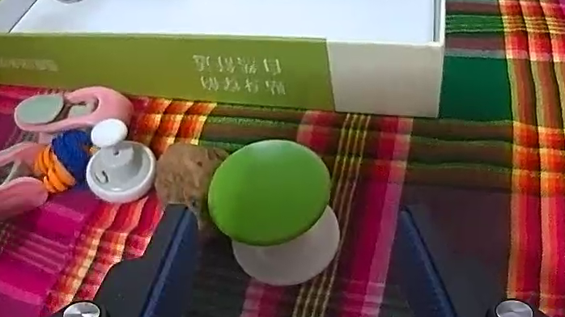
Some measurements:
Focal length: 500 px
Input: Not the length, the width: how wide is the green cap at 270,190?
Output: 0.033 metres
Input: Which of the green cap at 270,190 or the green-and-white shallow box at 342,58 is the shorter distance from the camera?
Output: The green cap
